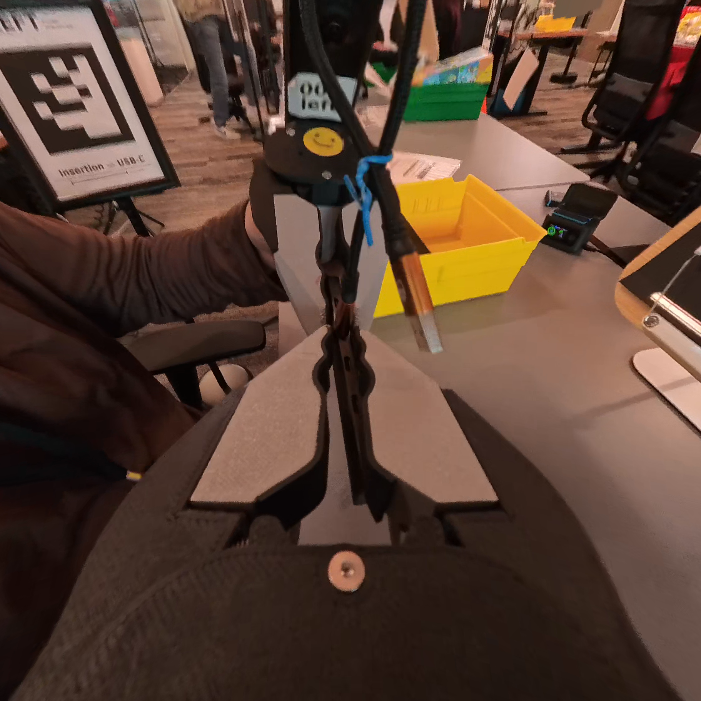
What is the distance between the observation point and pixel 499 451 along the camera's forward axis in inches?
2.95

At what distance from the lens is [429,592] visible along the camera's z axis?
0.047 m

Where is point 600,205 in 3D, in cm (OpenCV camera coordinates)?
(42.4, -24.6, 54.3)

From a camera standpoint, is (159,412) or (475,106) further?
(475,106)

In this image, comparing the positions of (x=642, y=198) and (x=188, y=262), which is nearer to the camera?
(x=188, y=262)

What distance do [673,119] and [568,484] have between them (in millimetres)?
2297

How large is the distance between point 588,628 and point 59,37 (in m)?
0.945

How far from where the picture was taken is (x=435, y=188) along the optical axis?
21.60 inches

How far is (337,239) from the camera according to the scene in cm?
18.9

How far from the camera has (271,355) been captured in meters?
1.424

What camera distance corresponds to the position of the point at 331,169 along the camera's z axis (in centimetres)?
19.3

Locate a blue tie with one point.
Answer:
(366,189)

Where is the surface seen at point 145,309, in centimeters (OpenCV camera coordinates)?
(-25.1, -4.9, 37.3)

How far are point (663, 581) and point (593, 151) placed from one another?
3.906 m

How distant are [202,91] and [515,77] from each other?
4.624m

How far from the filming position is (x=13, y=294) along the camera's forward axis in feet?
0.899

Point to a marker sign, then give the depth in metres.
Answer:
(68,109), 0.575 metres

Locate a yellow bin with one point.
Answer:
(476,244)

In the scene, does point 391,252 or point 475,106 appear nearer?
point 391,252

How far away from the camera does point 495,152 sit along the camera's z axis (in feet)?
2.988

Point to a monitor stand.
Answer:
(675, 368)
